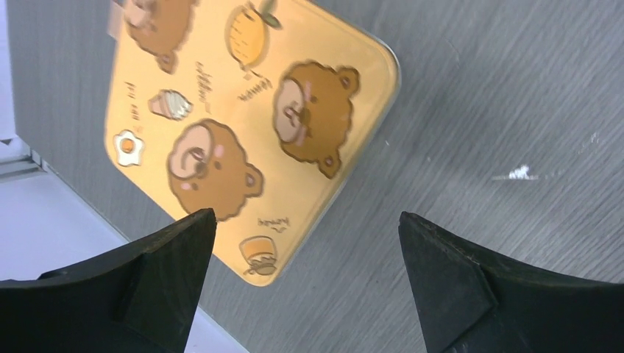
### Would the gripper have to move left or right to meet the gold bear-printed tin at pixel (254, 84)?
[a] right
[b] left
b

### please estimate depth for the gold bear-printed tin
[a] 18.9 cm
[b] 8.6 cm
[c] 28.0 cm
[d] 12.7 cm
a

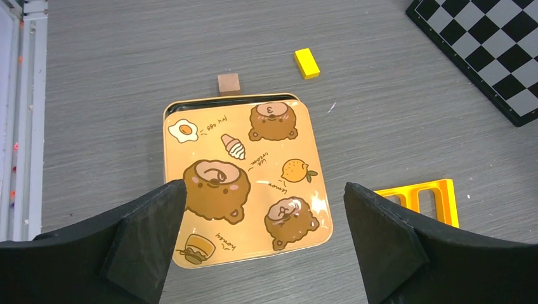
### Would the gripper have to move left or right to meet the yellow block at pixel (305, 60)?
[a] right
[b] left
a

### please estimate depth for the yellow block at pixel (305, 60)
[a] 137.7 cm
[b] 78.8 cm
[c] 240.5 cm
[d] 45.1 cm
d

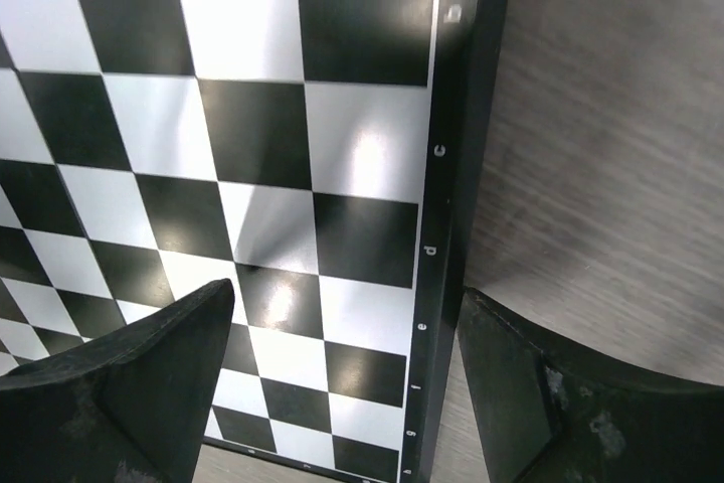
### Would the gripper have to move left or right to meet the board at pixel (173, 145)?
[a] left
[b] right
a

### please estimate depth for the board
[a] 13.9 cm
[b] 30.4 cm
a

